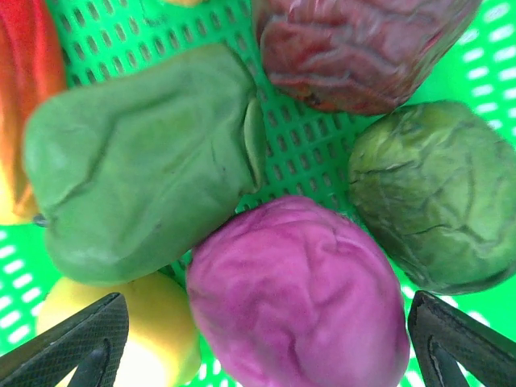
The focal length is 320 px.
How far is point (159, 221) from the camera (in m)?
0.09
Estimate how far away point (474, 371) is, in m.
0.07
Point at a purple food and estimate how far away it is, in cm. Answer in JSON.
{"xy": [298, 290], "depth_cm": 8.1}
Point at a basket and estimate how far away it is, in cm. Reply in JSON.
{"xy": [310, 149], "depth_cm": 14.3}
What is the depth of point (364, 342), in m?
0.08
